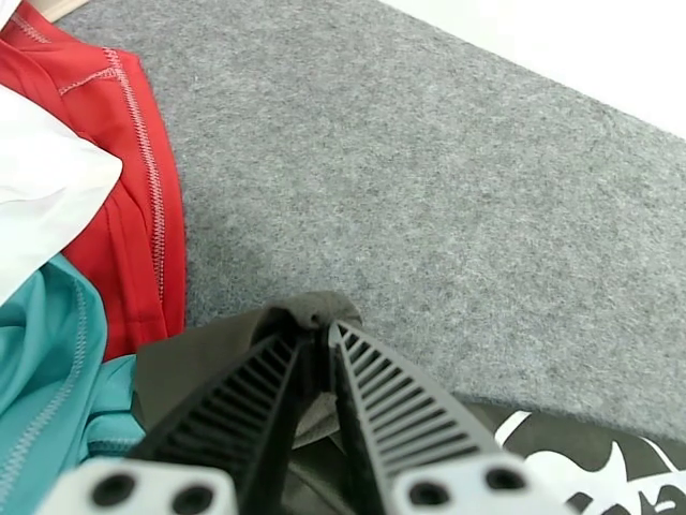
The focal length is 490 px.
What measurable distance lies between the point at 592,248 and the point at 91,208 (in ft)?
0.852

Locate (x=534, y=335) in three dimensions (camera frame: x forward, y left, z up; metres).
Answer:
(0.248, -0.101, -0.042)

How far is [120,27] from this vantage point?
0.293 metres

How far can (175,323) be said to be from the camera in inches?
8.94

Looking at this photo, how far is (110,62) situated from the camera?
266 millimetres

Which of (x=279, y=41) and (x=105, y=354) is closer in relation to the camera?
(x=105, y=354)

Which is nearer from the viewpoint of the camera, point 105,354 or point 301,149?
point 105,354

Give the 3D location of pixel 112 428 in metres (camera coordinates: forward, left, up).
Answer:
(0.186, 0.085, -0.067)

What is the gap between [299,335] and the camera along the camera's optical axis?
0.127 m

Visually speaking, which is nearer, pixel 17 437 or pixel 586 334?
pixel 17 437

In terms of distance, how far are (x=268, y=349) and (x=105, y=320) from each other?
11.4 centimetres

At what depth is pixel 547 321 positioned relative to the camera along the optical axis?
252 mm

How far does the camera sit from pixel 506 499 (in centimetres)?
7.1

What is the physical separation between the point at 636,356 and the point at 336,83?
22.1 cm

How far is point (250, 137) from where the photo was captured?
273 mm

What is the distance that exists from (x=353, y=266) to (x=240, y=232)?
61 mm

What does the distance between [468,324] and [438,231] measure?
0.174ft

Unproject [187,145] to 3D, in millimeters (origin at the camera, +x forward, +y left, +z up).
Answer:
(267, 81, 58)

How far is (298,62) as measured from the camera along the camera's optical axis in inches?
11.70

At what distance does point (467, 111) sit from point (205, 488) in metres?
0.275

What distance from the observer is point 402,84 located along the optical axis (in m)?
0.301
